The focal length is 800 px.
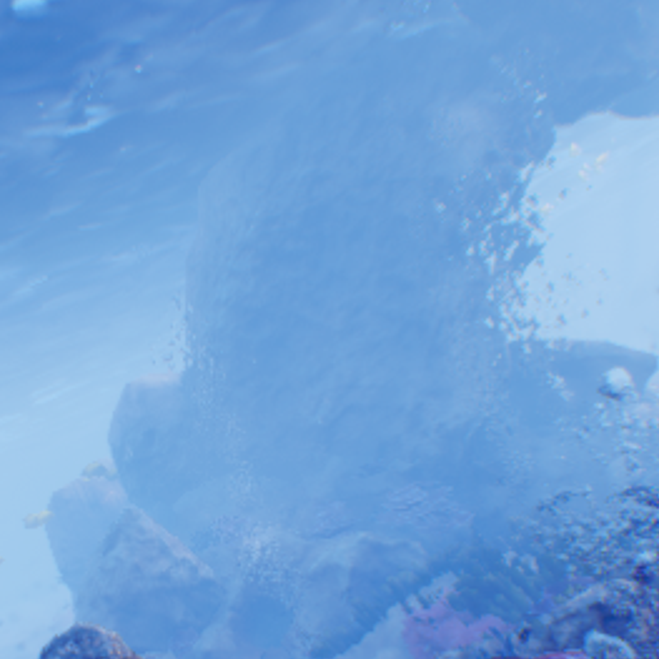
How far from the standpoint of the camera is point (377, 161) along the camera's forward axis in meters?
21.0

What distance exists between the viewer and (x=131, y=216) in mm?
23498

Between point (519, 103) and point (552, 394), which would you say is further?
point (552, 394)

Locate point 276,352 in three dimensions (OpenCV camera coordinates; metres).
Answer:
(-1.52, 0.73, 22.28)

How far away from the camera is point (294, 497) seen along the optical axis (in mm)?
21507

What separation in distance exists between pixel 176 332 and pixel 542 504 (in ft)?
100

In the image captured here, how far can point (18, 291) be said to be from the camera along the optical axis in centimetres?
2554

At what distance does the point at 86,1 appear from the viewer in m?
13.0

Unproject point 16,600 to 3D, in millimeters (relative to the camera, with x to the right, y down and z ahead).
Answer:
(-24505, 21127, 57378)

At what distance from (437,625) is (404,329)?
32.0 feet

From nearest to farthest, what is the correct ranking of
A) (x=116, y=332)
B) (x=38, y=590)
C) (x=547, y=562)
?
(x=547, y=562), (x=116, y=332), (x=38, y=590)

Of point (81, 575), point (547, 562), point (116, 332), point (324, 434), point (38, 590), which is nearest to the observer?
point (547, 562)

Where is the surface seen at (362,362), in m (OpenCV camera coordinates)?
(0.73, 0.99, 21.61)

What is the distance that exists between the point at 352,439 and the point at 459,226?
5.77m

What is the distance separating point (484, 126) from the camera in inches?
780

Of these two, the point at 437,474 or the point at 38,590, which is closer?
the point at 437,474

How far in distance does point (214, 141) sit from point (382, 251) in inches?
197

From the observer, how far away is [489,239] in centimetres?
2222

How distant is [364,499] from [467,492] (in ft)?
8.34

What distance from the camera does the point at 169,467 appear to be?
2293 centimetres

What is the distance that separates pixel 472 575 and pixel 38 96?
38.4ft

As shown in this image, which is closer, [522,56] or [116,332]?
[522,56]

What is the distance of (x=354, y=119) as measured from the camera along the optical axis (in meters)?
20.8
